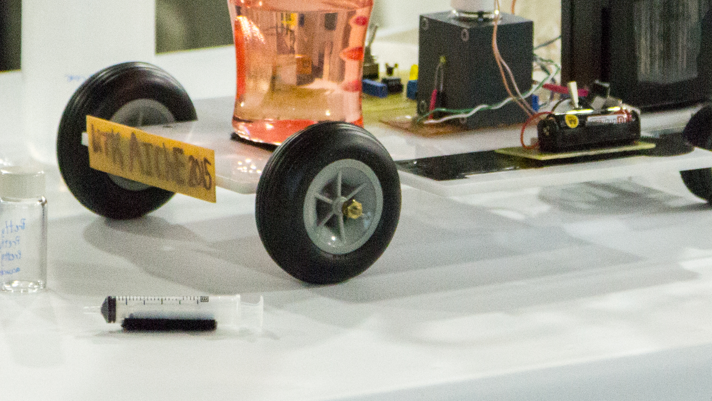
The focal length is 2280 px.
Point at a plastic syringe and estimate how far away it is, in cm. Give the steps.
Location: (184, 312)
Endpoints: (98, 312), (263, 312)
Span in the image = 263 - 98 = 165 px
True span ~ 7.9 cm
Depth = focal length * true span / span in the image = 2280 * 7.9 / 165 = 109.2 cm
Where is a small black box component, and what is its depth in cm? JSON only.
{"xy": [645, 36], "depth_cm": 126.1}
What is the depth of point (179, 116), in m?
1.26
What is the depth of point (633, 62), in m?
1.26
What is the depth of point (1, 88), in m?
1.49
